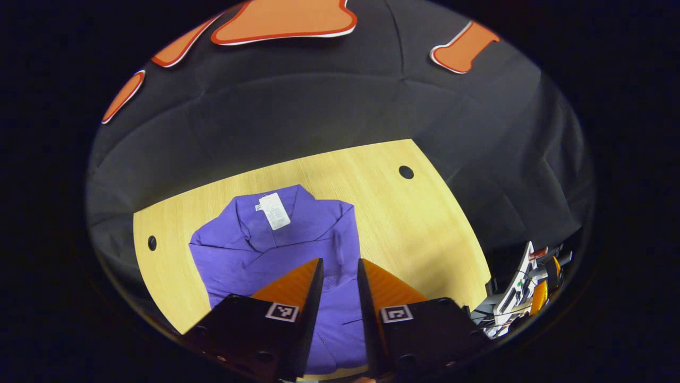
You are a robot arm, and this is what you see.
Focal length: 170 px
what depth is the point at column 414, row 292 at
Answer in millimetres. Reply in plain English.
The depth of the point at column 414, row 292 is 86 mm.
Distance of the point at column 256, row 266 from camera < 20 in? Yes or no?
Yes.
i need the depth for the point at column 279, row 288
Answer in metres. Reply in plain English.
Along the camera's viewing axis, the point at column 279, row 288 is 0.094 m out.
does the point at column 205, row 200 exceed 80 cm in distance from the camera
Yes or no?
No.
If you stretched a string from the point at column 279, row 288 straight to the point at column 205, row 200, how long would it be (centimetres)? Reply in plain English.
Measured point to point, the point at column 279, row 288 and the point at column 205, row 200 are 45.4 cm apart.
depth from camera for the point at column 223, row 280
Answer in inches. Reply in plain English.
Seen from the camera, the point at column 223, row 280 lies at a depth of 11.3 in.
